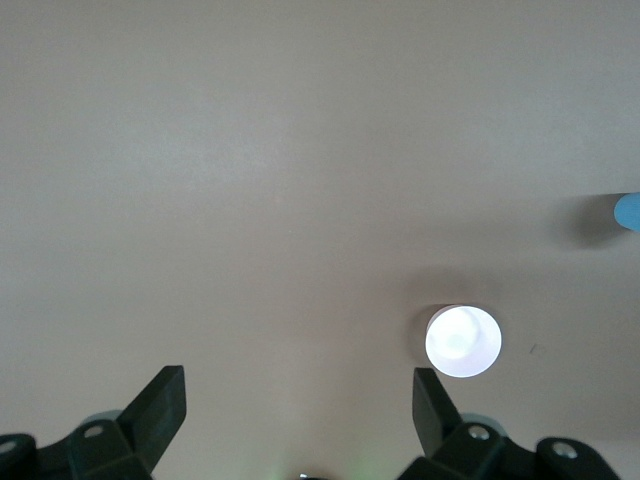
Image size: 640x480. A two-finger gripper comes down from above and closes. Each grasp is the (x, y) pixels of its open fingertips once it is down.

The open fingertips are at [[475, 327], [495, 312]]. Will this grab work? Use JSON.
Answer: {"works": true}

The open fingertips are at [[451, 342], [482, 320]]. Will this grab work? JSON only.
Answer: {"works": false, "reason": "too_narrow"}

